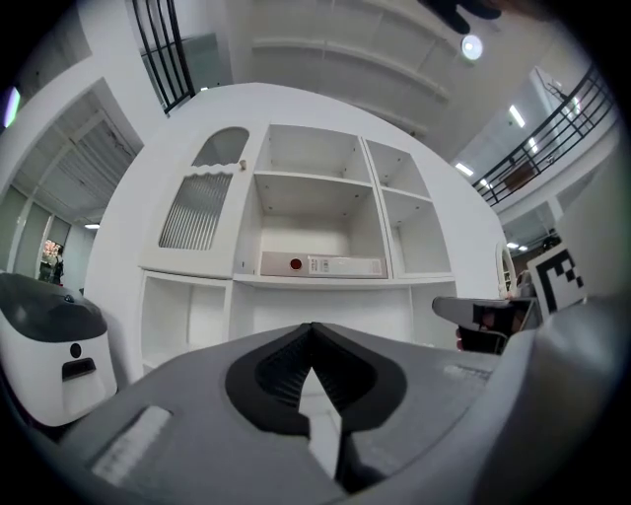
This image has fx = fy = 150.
### depth check: the spot at pixel (374,327) vs the spot at pixel (216,185), which is farther
spot at pixel (374,327)

### If I'm looking through this camera, how far away is the spot at pixel (407,199), in centimetres?
51.3

### I'd like to know the distance between the spot at pixel (407,199) and the spot at pixel (347,219). In centimetres, please.
27.3

### The spot at pixel (238,214): less than 60 cm from camera? True or false?
True

### Estimate the camera's range to the spot at pixel (444,257). In centimetres, please.
45.2

### How far apart are the spot at pixel (297,293) and the spot at pixel (238,214) in real space, point to point, in centimetres?
36.1

